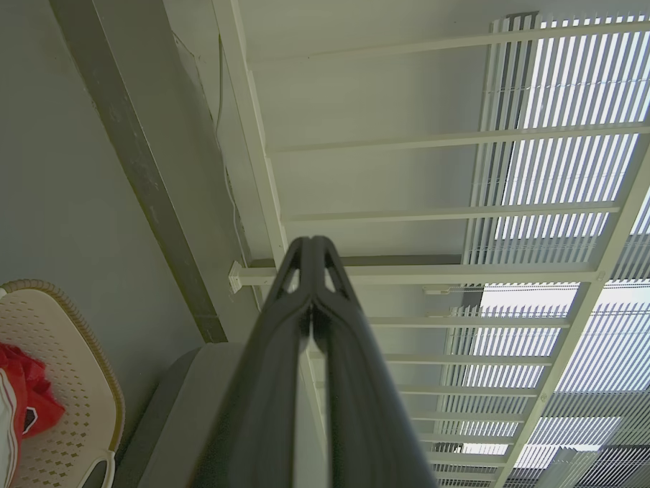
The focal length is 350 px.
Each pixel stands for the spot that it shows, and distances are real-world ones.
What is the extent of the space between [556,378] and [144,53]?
146.2cm

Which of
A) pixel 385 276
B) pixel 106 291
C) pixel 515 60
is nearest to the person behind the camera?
pixel 106 291

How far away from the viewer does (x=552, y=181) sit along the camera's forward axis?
0.91 meters

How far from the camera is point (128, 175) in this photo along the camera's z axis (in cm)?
67.8

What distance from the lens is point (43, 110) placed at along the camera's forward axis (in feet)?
1.60

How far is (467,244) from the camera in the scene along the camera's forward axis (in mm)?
1011

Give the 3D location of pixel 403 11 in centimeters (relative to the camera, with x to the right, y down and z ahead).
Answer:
(18.0, -53.6, 78.8)

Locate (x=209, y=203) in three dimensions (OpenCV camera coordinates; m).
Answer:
(-0.303, -0.107, 0.898)

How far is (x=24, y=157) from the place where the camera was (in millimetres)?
460

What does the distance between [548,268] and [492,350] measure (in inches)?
14.75

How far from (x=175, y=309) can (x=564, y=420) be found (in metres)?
1.68

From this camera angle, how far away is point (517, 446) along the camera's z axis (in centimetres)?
142.4

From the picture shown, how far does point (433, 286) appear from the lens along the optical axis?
109.3cm

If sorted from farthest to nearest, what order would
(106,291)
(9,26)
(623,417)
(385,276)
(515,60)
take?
1. (623,417)
2. (385,276)
3. (515,60)
4. (106,291)
5. (9,26)

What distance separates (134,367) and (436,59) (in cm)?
98.9

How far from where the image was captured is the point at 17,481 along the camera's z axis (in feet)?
1.28

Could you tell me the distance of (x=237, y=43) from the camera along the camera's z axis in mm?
642

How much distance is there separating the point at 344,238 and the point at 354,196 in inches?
5.90

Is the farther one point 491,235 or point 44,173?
point 491,235

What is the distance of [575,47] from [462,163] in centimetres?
36.6

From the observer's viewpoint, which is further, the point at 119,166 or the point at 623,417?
the point at 623,417

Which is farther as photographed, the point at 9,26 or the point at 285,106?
the point at 285,106

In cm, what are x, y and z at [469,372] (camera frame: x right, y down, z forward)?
(50.6, 45.0, 128.0)
